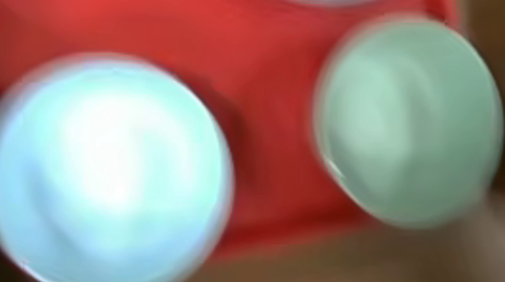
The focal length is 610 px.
Splitting the photo down the middle, which half would be wrong to throw away if the pale blue bowl at column 104, row 175 is needed, left or right?

left

If you covered the left half of this photo with your hand, would most of the mint bowl at column 409, row 121 still be visible?

yes

